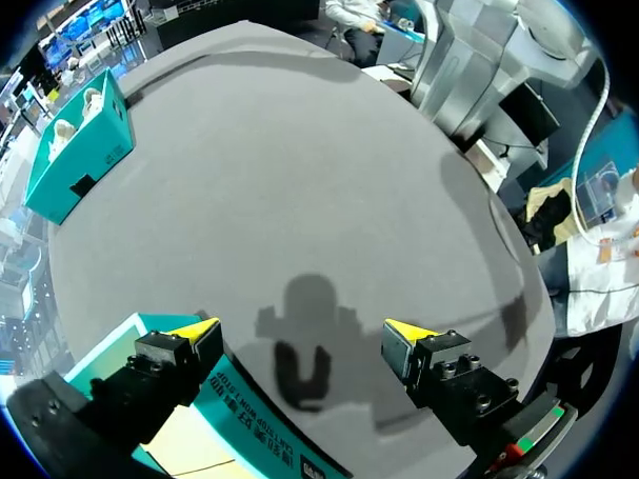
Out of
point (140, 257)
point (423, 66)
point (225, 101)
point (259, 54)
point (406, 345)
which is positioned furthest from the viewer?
point (423, 66)

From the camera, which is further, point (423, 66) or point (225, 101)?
point (423, 66)

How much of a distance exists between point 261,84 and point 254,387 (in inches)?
23.46

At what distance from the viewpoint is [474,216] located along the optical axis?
14.56 inches

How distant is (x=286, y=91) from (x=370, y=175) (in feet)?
0.92

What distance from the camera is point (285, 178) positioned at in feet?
1.13

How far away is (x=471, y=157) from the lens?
0.74 meters

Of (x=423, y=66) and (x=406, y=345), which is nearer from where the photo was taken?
(x=406, y=345)

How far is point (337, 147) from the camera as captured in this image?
0.38 m

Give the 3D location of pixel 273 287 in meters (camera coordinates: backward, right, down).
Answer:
(-0.291, -0.062, 0.065)

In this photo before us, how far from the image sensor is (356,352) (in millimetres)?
276

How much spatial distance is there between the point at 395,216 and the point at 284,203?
0.18 m

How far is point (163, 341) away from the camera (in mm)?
66

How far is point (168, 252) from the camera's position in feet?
0.94

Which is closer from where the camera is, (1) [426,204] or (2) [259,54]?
(1) [426,204]

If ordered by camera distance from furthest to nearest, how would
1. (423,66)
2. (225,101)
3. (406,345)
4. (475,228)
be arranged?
1. (423,66)
2. (225,101)
3. (475,228)
4. (406,345)

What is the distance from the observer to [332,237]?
323 millimetres

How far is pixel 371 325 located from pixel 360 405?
12.4 cm

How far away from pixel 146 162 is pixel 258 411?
0.47 m

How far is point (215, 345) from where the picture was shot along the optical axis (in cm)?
9.9

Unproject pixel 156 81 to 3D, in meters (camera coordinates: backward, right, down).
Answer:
(-0.418, -0.504, -0.502)

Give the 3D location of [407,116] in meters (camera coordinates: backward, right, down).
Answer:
(-0.433, 0.208, -0.287)

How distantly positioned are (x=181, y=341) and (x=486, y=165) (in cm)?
110.4
